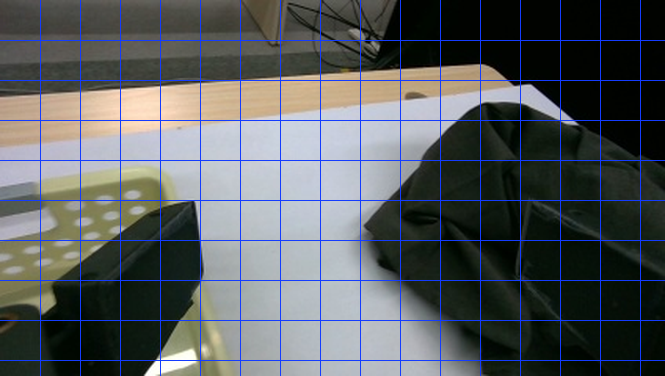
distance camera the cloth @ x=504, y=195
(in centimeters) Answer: 27.2
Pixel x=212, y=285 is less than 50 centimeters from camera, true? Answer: yes
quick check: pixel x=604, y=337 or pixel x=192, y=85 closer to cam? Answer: pixel x=604, y=337
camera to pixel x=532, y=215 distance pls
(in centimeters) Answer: 8.5
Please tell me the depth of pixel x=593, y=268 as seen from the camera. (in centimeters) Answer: 6.8
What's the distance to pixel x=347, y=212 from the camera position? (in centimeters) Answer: 33.2
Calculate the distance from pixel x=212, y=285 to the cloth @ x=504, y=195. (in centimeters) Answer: 23.9
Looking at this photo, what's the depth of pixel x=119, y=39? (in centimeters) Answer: 147.0
